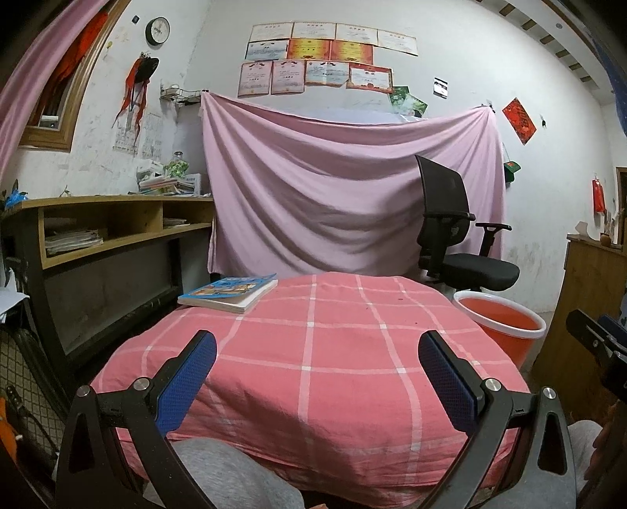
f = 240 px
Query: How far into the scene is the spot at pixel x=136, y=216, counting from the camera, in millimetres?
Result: It's roughly 728 millimetres from the lens.
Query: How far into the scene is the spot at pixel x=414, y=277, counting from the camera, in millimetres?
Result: It's roughly 1305 millimetres from the lens.
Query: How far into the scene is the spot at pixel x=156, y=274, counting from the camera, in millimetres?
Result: It's roughly 1194 millimetres from the lens.
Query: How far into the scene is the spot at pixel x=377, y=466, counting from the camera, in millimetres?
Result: It's roughly 161 millimetres from the lens.
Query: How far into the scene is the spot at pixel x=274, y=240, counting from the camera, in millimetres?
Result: It's roughly 1244 millimetres from the lens.
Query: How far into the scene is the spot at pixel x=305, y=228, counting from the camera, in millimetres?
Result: It's roughly 1251 millimetres from the lens.
